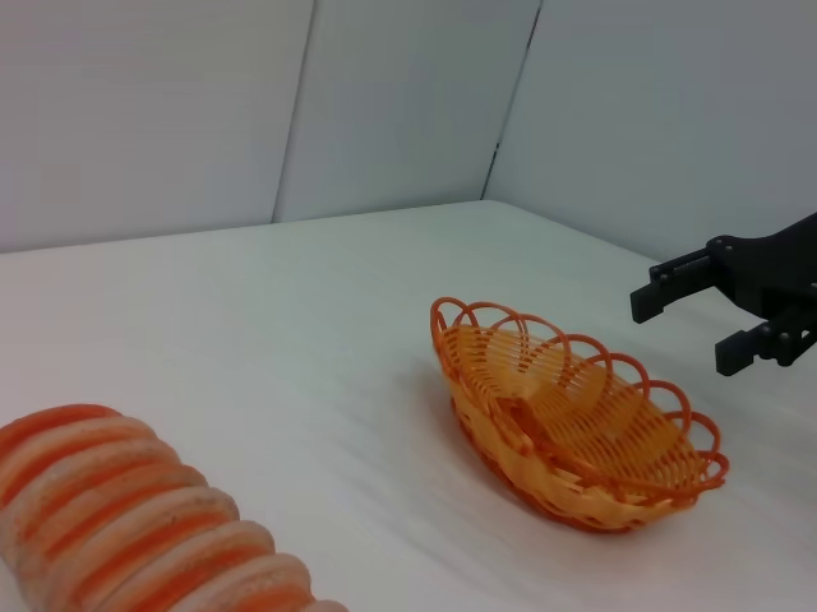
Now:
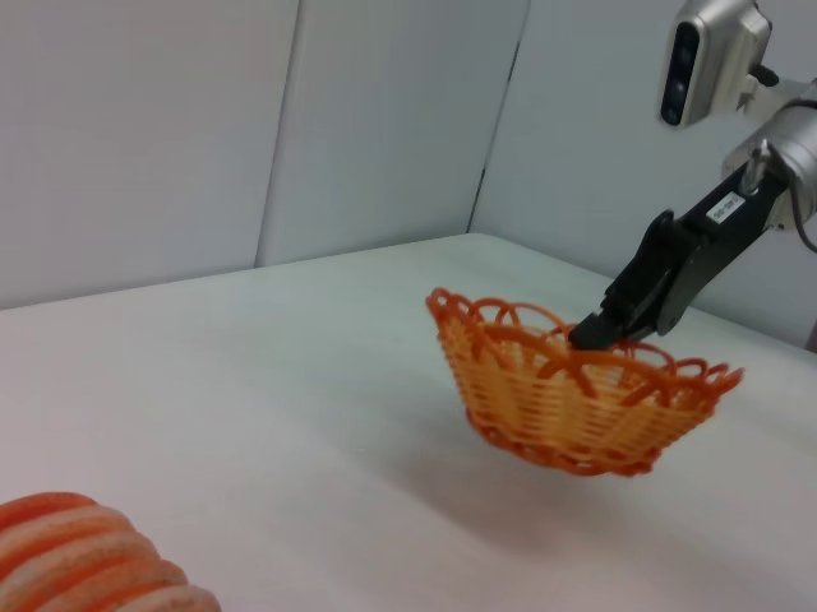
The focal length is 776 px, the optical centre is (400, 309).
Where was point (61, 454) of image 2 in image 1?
[88, 381]
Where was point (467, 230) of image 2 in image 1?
[482, 196]
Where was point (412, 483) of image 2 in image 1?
[419, 424]
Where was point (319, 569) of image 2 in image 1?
[329, 492]
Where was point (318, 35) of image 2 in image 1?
out of view
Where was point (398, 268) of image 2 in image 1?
[412, 230]
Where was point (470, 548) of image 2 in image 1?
[471, 483]
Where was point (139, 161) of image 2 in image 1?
[163, 112]
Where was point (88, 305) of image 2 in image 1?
[112, 250]
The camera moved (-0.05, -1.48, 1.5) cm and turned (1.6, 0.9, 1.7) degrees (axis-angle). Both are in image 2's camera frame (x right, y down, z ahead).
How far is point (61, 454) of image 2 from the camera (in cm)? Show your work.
Same point in image 1: (88, 381)
Lens distortion: small
With the camera's turn undone = (88, 381) rotated by (-1.6, -0.9, -1.7) degrees = (75, 413)
Shift in y = 413 - 454 = -41 px
Pixels from centre = 413 - 309 = 104 px
Depth = (focal length * move down - pixels from centre * move ahead) / shift = (776 * (-1.48) - 104 * 1.5) / (-41) = (-1148.48 - 156) / (-41) = -1304.48 / (-41) = 31.8 cm
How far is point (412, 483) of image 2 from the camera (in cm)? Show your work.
Same point in image 1: (419, 424)
Lens distortion: small
With the camera's turn undone = (419, 424) rotated by (-1.6, -0.9, -1.7) degrees = (411, 446)
Shift in y = 446 - 483 = -37 px
Pixels from centre = 446 - 309 = 137 px
Depth = (focal length * move down - pixels from centre * move ahead) / shift = (776 * (-1.48) - 137 * 1.5) / (-37) = (-1148.48 - 205.5) / (-37) = -1353.98 / (-37) = 36.6 cm
